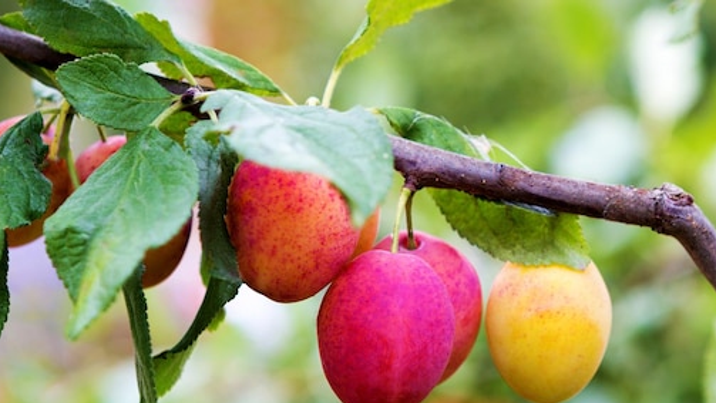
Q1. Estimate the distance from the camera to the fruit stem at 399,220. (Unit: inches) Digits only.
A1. 18.7

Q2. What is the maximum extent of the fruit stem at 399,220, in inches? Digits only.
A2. 0.8

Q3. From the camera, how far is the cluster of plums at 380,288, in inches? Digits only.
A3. 17.8

